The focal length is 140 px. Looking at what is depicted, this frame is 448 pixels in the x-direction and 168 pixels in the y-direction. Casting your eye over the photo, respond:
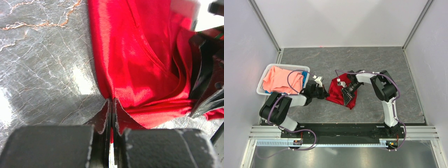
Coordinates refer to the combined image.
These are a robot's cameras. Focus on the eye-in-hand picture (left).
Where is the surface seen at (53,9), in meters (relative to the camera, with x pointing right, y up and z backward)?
(-0.053, 0.065, -0.118)

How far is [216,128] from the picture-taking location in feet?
1.02

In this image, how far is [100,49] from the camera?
0.455 feet

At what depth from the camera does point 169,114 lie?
18.9cm

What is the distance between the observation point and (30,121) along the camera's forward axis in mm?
115

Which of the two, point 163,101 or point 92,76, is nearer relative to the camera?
point 92,76

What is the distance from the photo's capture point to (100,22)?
0.14 metres

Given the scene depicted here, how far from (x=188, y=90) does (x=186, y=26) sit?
10.4 centimetres

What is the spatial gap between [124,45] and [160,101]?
8.8 centimetres

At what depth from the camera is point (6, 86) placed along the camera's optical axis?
0.343ft

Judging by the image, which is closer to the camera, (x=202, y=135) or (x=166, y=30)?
(x=202, y=135)

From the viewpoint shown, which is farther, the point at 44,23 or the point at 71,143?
the point at 44,23

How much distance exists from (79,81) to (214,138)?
0.34 m

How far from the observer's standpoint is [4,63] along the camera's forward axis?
0.338ft

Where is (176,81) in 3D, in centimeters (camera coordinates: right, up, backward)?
(8.9, 0.5, -19.5)

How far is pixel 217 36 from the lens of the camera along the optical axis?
0.14 meters

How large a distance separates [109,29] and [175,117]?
155mm

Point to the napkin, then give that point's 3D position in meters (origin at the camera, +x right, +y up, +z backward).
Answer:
[139, 63], at (0.032, 0.027, -0.170)
